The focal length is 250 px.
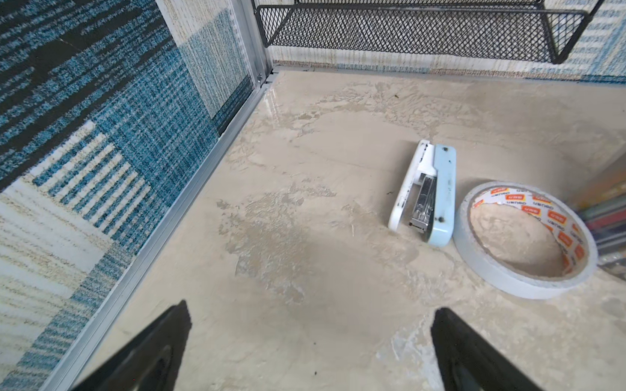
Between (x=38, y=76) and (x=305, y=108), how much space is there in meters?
0.28

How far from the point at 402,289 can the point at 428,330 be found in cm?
3.1

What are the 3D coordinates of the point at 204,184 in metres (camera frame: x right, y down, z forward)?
(-0.133, -0.013, 0.311)

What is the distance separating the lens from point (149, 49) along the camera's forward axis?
0.29 metres

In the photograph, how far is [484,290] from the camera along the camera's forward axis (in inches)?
8.02

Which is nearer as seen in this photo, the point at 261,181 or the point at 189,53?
the point at 261,181

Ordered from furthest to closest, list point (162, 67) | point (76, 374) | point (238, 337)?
point (162, 67), point (76, 374), point (238, 337)

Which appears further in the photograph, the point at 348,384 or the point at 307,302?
the point at 307,302

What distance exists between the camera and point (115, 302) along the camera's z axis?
260 mm

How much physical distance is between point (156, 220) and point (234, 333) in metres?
0.21

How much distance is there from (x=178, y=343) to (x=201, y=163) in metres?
0.35

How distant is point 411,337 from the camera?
19.4 centimetres

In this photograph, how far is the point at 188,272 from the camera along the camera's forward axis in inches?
9.77

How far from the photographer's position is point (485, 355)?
0.07m

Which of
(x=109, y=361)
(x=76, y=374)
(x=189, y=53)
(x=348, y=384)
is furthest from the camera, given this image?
(x=189, y=53)

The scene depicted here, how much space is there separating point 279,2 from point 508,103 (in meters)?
0.37

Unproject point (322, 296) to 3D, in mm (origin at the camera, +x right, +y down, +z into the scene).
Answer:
(8, 79, 219)

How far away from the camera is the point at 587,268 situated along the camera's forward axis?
18.2 cm

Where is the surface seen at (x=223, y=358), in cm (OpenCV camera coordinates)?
(-6.9, 11.7, 20.3)

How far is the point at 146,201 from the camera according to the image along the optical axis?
12.67 inches

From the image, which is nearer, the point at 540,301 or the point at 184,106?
the point at 540,301

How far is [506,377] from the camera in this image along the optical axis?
67 millimetres

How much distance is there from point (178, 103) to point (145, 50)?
0.07 metres
